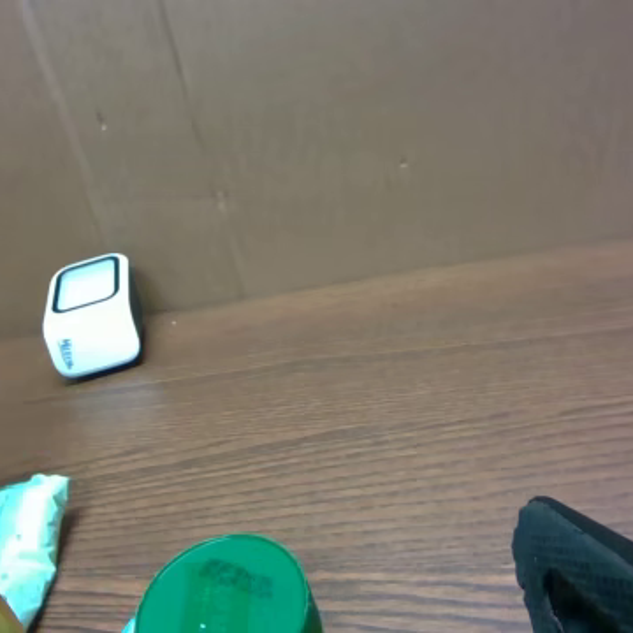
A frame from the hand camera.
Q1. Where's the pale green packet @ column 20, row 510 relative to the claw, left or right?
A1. Left.

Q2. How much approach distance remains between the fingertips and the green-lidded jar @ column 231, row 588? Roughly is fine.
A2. ~77 mm.

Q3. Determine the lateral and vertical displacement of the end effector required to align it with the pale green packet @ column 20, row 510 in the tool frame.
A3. Left by 147 mm and down by 200 mm.

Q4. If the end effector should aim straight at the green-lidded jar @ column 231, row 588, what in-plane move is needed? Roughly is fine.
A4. Left by 5 mm and down by 108 mm.

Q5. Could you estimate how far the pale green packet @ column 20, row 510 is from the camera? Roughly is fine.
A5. ~372 mm.

